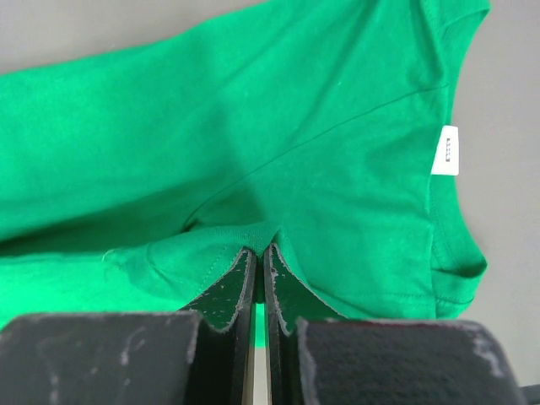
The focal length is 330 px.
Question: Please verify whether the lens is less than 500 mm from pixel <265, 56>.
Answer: Yep.

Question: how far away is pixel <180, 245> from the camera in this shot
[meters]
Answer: Approx. 0.191 m.

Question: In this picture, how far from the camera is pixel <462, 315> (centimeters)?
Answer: Approx. 24.6 cm.

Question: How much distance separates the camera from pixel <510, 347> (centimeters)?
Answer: Approx. 25.2 cm.

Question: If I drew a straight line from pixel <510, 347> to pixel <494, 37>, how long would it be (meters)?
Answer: Approx. 0.224 m.

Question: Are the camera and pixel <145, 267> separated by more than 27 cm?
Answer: Nope.

